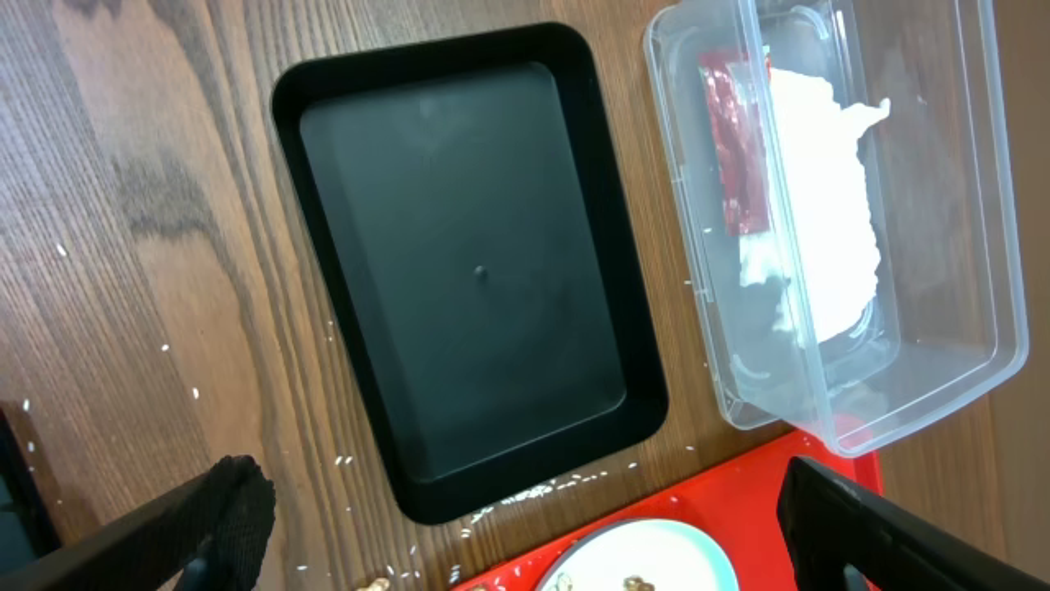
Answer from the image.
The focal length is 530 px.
> How wide is the black tray at column 443, row 133, so I know how far to open the claw?
7.7 inches
> Give the true size of the black tray at column 443, row 133 along its longest axis.
11.1 inches
> Need depth of the red tray at column 724, row 501 from the camera.
16.8 inches
> What distance is the black tray at column 443, row 133 from the camera at?
13.3 inches
